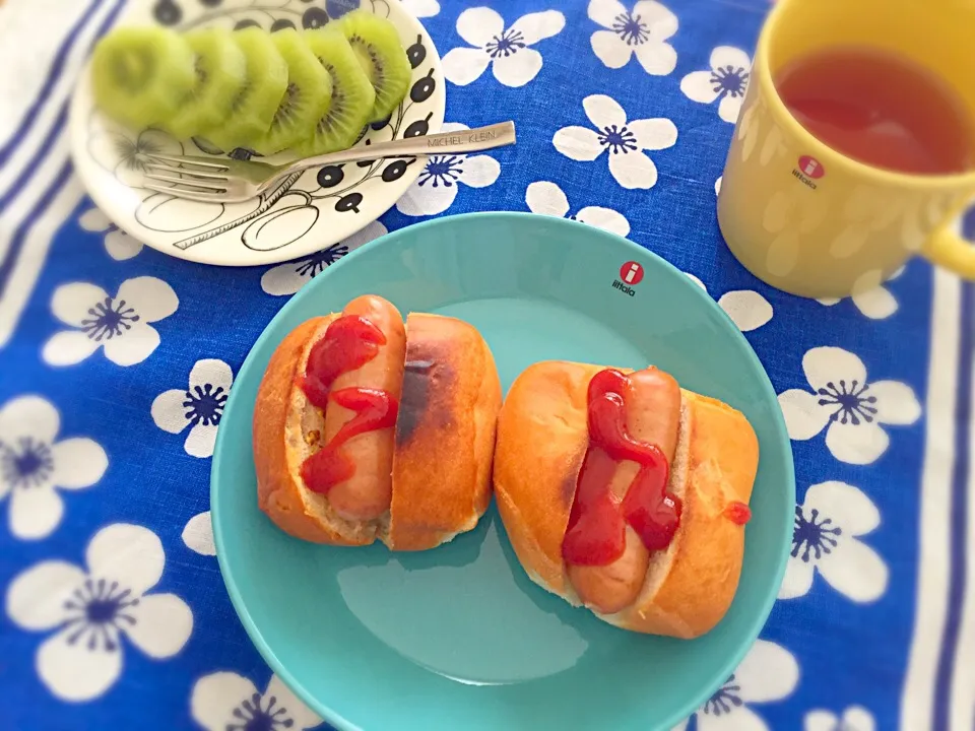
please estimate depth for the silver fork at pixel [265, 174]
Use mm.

387

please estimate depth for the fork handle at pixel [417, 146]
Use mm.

383

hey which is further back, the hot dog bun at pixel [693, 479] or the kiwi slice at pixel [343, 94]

kiwi slice

